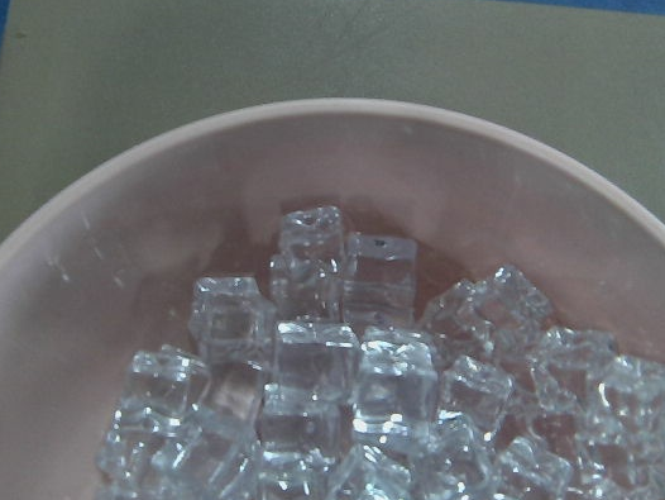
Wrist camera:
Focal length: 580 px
Tell me the distance from the camera to the spot at (620, 100). -> 0.242 m
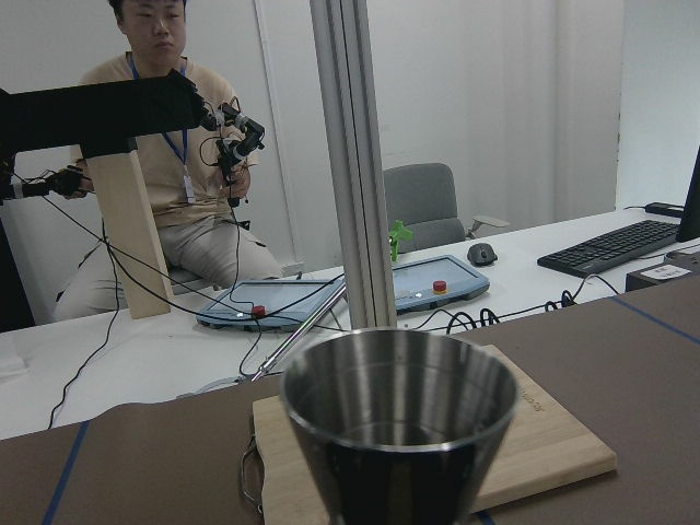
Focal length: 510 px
Tell me the distance from the camera to the spot at (512, 451). -> 0.496 m
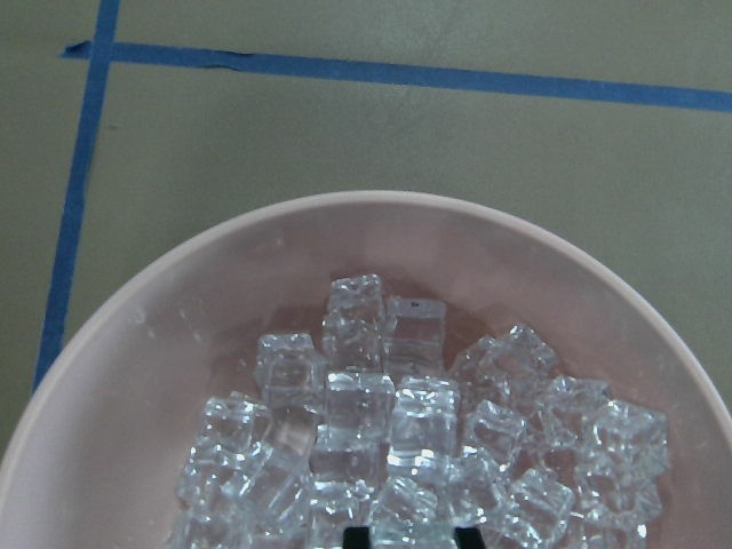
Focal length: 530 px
Tell me the distance from the camera to the spot at (614, 384). -> 0.170 m
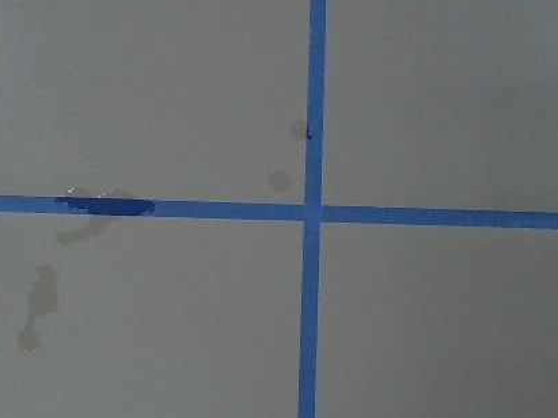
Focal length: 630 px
Tell me the distance from the camera to the spot at (349, 140). -> 0.383 m
